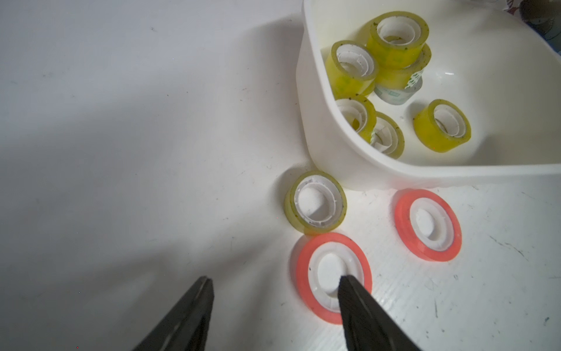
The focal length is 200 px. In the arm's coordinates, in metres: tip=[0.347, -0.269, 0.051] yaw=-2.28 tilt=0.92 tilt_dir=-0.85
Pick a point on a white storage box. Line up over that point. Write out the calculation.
White storage box: at (493, 70)
Where the gripper would land: (266, 279)
Error right in the image ≈ 0.249 m
Error up in the image ≈ 0.194 m
Image right, in the arm's axes = (cos(yaw), sin(yaw)) = (cos(-2.28), sin(-2.28)) = (-0.651, -0.759)
Image up, in the arm's axes = (-sin(yaw), cos(yaw)) = (0.759, -0.651)
Move = error right * image right + error up * image up = 0.249 * (-0.651, -0.759) + 0.194 * (0.759, -0.651) = (-0.015, -0.315) m
Target = tip + move = (0.347, -0.269) + (-0.015, -0.315) = (0.332, -0.584) m
Distance to move = sqrt((-0.015)^2 + (-0.315)^2) = 0.315 m
Lined up already (within 0.02 m)? 0.315 >= 0.02, so no
